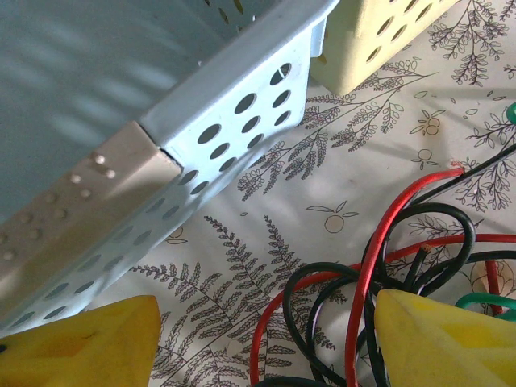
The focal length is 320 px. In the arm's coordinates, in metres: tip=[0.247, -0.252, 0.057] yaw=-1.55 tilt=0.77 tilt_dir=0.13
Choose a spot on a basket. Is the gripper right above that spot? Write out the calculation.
Basket: pixel (89, 66)
Where the gripper would land: (276, 304)
Error right in the picture ≈ -0.102 m
Error up in the picture ≈ 0.127 m
Picture right, in the arm's axes = (cos(yaw), sin(yaw)) = (cos(-1.55), sin(-1.55)) = (0.021, -1.000)
Picture up, in the arm's axes = (-sin(yaw), cos(yaw)) = (1.000, 0.021)
Move = error right · picture right + error up · picture up = -0.102 · (0.021, -1.000) + 0.127 · (1.000, 0.021) = (0.125, 0.105) m
Target = tip + move = (0.247, -0.252) + (0.125, 0.105) = (0.372, -0.147) m
Length of the move = √(0.125² + 0.105²) = 0.163 m
Lined up (within 0.02 m)? 0.163 ≥ 0.02, so no
